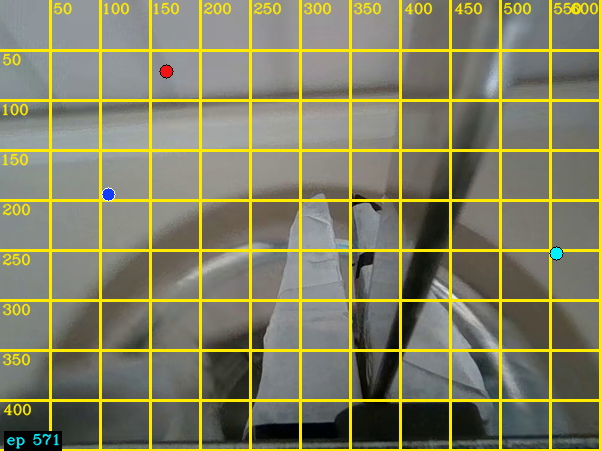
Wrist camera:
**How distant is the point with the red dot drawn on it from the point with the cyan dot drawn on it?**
0.27 m.

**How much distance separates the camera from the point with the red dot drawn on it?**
0.25 m.

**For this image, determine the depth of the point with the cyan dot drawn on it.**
0.24 m.

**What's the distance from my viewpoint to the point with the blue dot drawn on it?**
0.27 m.

